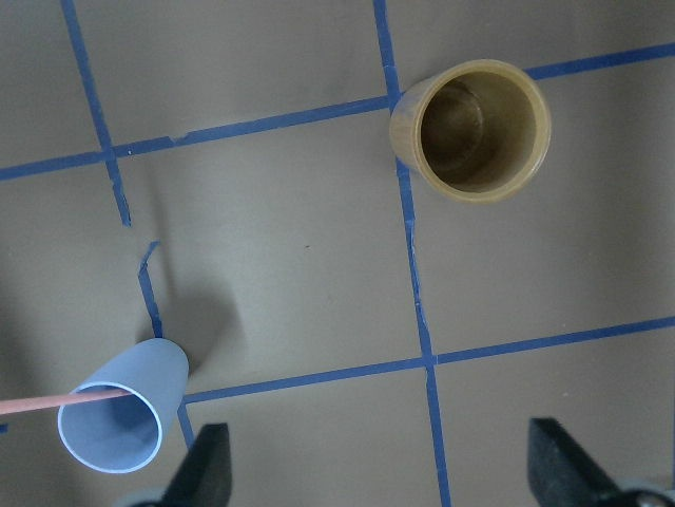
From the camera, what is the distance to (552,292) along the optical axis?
1.461 feet

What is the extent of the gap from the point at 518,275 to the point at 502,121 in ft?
0.50

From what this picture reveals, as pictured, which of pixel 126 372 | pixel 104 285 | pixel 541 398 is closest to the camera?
pixel 126 372

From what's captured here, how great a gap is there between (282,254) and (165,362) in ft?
0.44

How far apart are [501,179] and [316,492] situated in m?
0.37

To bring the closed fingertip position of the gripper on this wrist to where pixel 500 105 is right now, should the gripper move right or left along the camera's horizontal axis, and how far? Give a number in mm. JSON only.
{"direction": "right", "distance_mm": 99}

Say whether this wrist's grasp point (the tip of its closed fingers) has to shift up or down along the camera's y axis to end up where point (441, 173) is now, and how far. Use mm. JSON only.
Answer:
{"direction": "up", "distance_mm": 122}

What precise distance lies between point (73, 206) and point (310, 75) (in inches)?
9.21

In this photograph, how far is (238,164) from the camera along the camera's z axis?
0.41m

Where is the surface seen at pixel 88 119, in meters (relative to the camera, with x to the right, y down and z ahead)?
(-0.209, -0.111, 0.406)

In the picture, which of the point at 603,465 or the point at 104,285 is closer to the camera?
the point at 104,285

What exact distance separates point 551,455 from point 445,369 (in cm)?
34.4

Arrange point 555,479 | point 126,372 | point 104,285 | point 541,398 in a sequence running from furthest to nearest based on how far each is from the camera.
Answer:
point 541,398, point 104,285, point 126,372, point 555,479

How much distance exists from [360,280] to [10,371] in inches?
13.73

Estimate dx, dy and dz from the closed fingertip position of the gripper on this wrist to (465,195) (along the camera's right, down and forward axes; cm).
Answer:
(6.4, -9.2, 13.5)

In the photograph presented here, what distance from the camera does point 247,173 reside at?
1.369 feet

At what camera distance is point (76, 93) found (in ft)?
1.31

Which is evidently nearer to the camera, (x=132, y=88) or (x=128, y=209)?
(x=132, y=88)

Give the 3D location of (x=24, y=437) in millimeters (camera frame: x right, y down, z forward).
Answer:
(-317, 185, 491)

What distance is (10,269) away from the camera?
0.44 metres

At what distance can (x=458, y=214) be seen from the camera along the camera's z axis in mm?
426

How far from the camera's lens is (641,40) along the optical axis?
0.39m

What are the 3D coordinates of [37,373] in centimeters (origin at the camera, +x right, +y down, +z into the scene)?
(-29.1, 11.5, 47.0)

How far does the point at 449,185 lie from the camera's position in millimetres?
308

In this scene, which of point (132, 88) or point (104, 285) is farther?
point (104, 285)

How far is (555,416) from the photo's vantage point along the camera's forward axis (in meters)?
0.48

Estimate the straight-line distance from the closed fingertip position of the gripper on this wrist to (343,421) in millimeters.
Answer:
340
